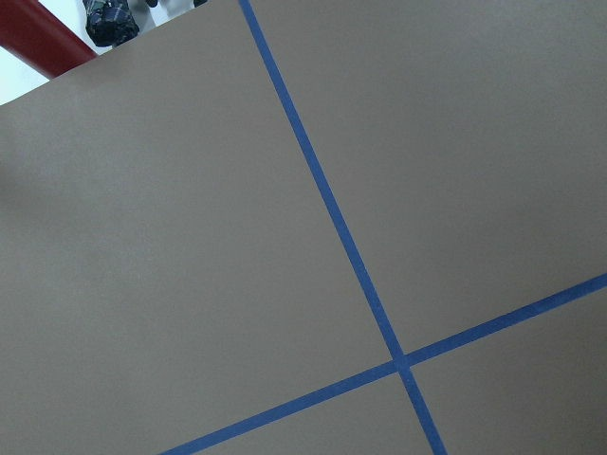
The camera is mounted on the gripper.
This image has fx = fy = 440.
Query: Depth reading at point (226, 41)? Roughly is fine. Reply in plain English.
Result: I'd estimate 0.45 metres.
Query: Next, the distance between point (226, 41) and point (313, 27). Roughly is fine. Reply in plain English.
Result: The distance is about 0.09 metres.
Query: camera to point (259, 174) longer than camera to point (138, 23)? (yes/no)
Result: No
Query: What's the distance to point (250, 18) from the camera position? Roughly is fine. Reply in plain English.
Result: Depth: 0.45 metres.
Query: need distance point (138, 23) to point (259, 174)
Roughly is fine. Reply in plain English.
Result: Roughly 0.32 metres in a straight line.
Query: how far away is point (248, 428) from the camera in this shot
Roughly is fine. Reply in plain English.
Result: 0.38 metres or so.
Query: how about point (9, 106), is it farther than 0.72 metres from the camera
(yes/no)
Result: No
